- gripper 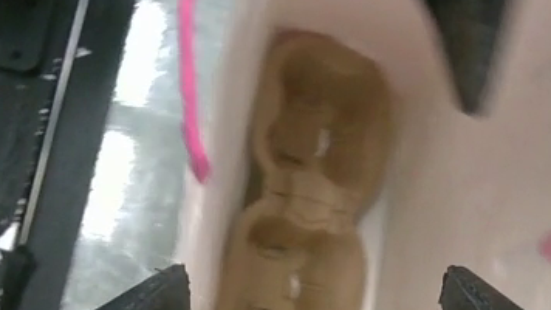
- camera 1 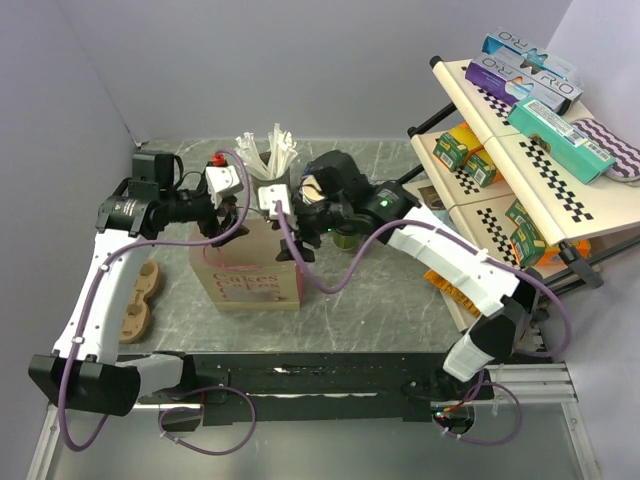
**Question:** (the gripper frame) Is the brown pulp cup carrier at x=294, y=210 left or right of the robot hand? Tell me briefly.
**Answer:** Left!

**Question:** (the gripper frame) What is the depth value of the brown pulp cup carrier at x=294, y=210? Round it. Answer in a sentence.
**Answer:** Its depth is about 41 centimeters.

